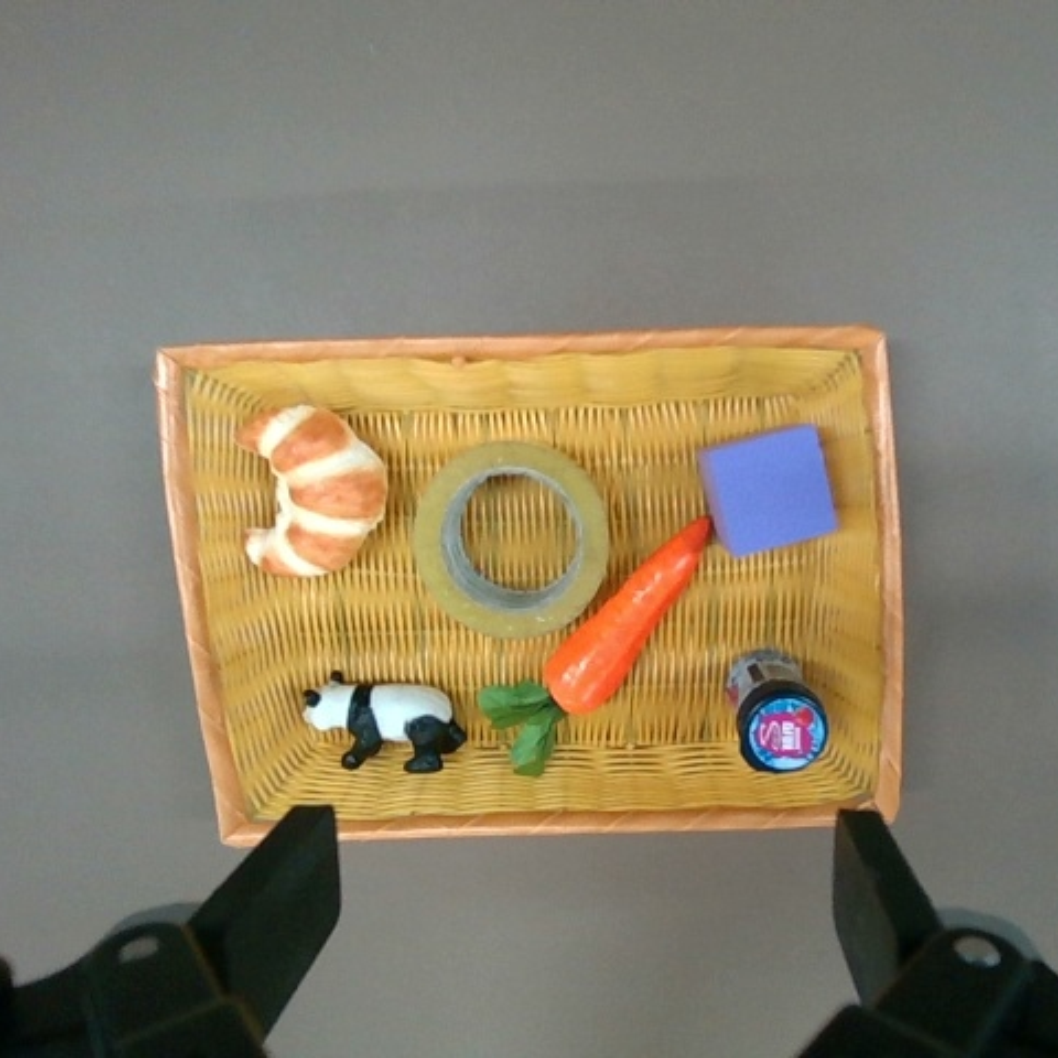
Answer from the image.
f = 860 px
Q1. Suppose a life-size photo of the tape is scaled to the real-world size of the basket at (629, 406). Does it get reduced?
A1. No

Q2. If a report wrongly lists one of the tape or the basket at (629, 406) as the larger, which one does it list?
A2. The tape

